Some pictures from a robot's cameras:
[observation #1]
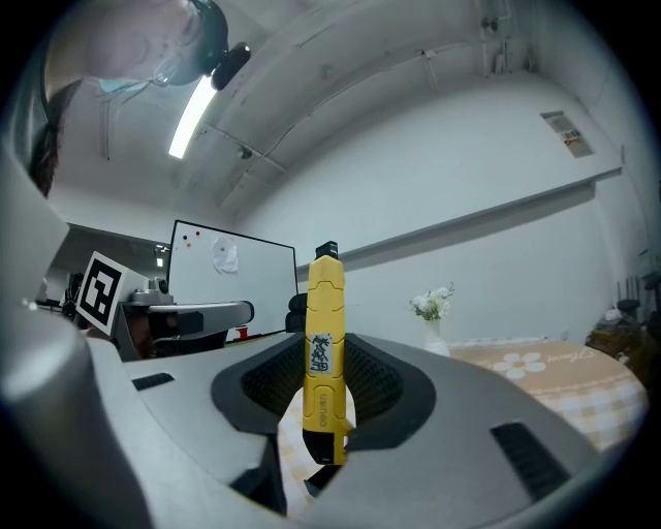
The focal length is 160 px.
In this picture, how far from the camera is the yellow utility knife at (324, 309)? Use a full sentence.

The distance from the camera to the yellow utility knife at (324, 309) comes out to 4.1in.

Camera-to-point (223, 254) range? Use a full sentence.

The camera is separated from point (223, 254) by 44.4in.

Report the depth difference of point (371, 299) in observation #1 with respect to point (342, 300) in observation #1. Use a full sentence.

Taking point (342, 300) in observation #1 as the reference, point (371, 299) in observation #1 is farther away by 50.3in.

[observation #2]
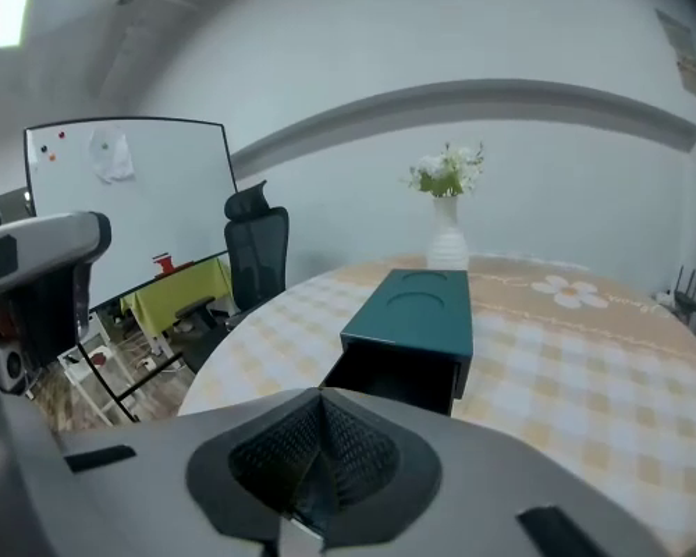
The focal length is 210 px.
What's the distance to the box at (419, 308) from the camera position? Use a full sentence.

The box at (419, 308) sits 10.9in from the camera.

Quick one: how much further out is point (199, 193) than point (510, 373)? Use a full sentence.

Point (199, 193) sits deeper in the scene than point (510, 373), by 33.2in.

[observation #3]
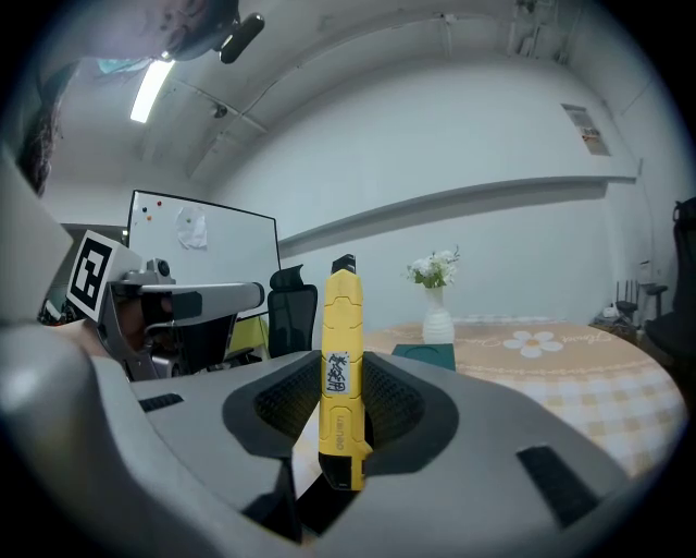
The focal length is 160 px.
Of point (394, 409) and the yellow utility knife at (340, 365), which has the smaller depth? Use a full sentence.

Of point (394, 409) and the yellow utility knife at (340, 365), the lower depth value goes to point (394, 409).

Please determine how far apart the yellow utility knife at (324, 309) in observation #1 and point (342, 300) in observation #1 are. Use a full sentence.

The distance separating the yellow utility knife at (324, 309) in observation #1 and point (342, 300) in observation #1 is roughly 0.6in.

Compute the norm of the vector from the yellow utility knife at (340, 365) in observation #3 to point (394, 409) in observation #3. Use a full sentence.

In the real scene, the yellow utility knife at (340, 365) in observation #3 and point (394, 409) in observation #3 are separated by 1.6in, point to point.

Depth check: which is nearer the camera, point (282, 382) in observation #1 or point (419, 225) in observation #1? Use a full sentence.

Weighing point (282, 382) in observation #1 against point (419, 225) in observation #1 for camera distance, the nearer is point (282, 382) in observation #1.

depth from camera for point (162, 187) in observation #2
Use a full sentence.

From where the picture was taken, point (162, 187) in observation #2 is about 33.0in away.

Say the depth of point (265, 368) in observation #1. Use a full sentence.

The z-distance from the camera to point (265, 368) in observation #1 is 2.5in.

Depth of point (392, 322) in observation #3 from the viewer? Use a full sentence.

Measured from the camera, point (392, 322) in observation #3 is 50.1in away.

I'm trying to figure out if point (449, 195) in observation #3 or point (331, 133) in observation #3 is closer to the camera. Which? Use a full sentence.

Comparing how far point (449, 195) in observation #3 and point (331, 133) in observation #3 are from the camera, the nearer is point (449, 195) in observation #3.

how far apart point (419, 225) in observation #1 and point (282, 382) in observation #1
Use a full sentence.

Between point (419, 225) in observation #1 and point (282, 382) in observation #1, the distance is 51.3in.

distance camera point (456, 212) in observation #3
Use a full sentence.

The image puts point (456, 212) in observation #3 at a depth of 40.6in.

